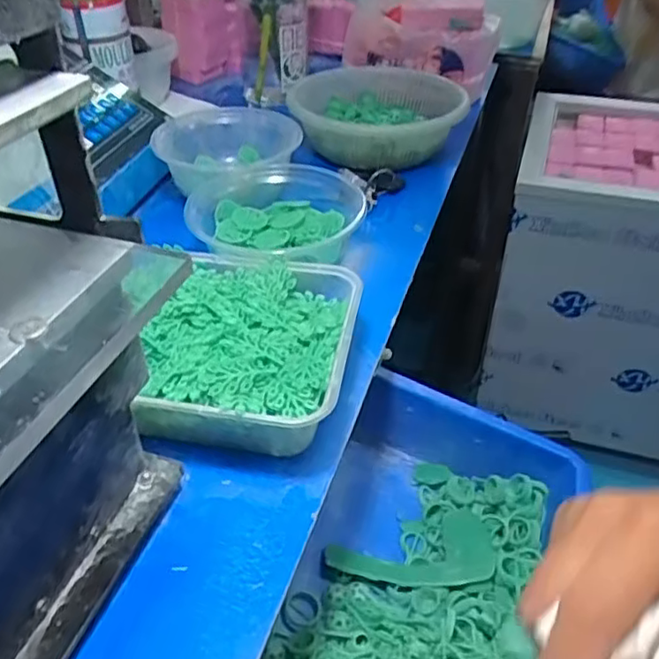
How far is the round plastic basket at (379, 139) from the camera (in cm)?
69.5
